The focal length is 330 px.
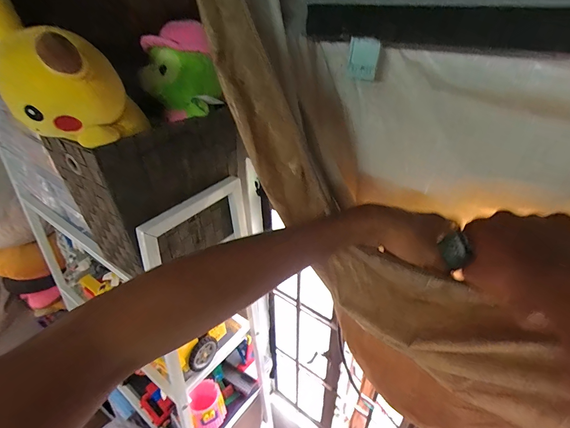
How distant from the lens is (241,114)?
0.35 meters

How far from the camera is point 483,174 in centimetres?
43.9

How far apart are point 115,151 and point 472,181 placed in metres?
0.48

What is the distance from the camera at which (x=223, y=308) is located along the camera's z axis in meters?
0.27

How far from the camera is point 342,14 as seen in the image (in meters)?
0.40

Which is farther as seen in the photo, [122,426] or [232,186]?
[122,426]

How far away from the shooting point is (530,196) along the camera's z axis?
40.9 centimetres

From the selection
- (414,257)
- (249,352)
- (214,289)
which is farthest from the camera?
(249,352)

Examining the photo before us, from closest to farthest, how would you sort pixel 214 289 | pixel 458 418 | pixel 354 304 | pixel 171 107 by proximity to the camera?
pixel 214 289 → pixel 354 304 → pixel 458 418 → pixel 171 107

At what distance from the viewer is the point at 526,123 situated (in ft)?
1.30

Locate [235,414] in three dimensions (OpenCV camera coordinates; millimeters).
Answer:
(-153, 614, 999)

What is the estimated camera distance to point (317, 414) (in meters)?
1.27

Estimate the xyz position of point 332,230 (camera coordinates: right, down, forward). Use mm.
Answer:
(45, 16, 309)

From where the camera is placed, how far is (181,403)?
0.72 metres

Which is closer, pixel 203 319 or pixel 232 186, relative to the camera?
pixel 203 319

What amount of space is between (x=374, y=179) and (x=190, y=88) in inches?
12.54

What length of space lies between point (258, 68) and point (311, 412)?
1.31 metres

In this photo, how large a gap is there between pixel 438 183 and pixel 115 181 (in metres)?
0.46

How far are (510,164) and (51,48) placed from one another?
21.03 inches

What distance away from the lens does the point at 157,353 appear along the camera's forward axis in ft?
0.79

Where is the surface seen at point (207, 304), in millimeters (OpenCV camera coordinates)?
(-60, 70, 252)

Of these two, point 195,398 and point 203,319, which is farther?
point 195,398

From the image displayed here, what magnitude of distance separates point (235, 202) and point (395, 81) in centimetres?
35.6
